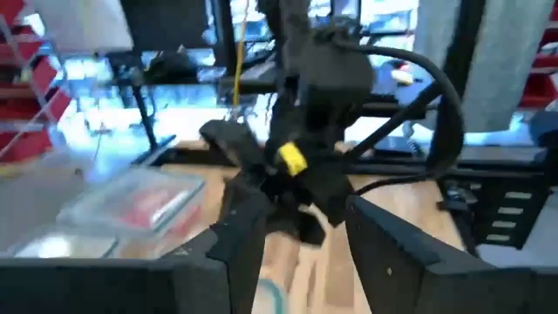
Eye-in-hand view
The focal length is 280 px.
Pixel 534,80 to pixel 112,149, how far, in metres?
4.24 metres
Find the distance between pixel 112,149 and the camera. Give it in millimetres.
3147 millimetres
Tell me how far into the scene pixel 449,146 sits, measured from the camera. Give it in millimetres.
630 millimetres
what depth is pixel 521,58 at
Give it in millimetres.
2148 millimetres
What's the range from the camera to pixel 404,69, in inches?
49 inches
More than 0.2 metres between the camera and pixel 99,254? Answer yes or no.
yes
